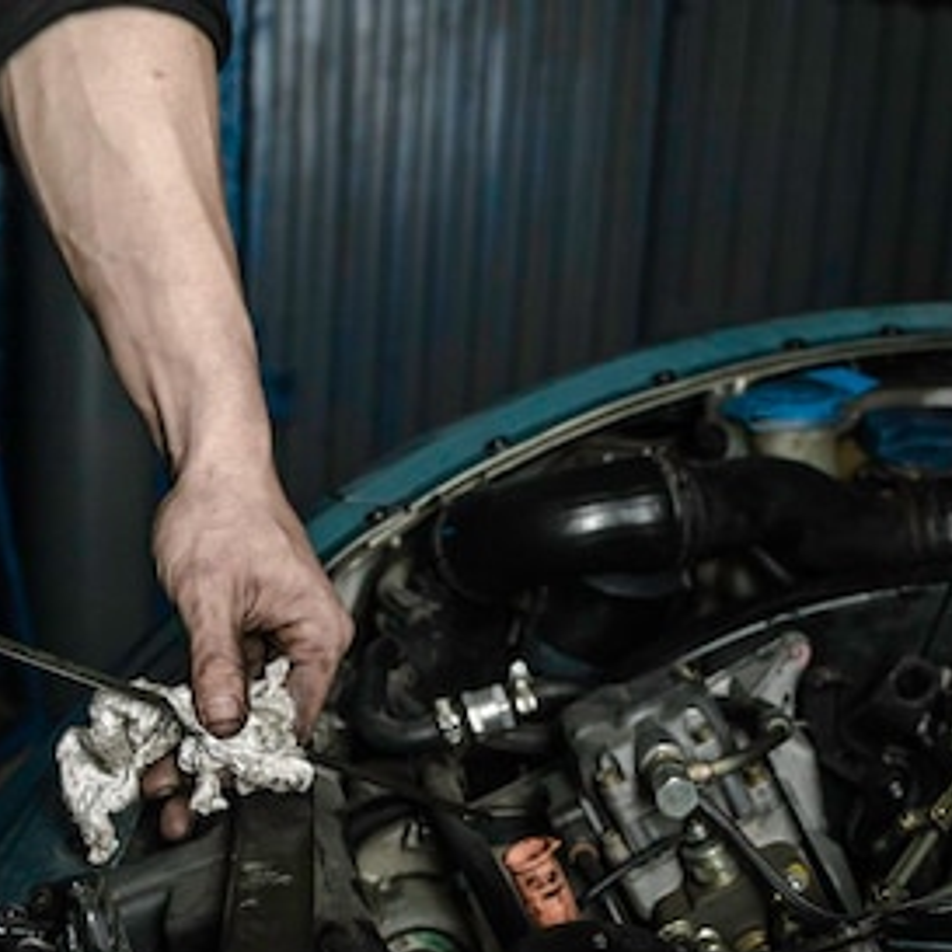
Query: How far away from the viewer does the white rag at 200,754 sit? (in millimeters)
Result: 1239 mm
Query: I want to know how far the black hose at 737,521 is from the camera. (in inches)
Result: 60.1 in
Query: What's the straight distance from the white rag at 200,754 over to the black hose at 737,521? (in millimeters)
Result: 419 mm
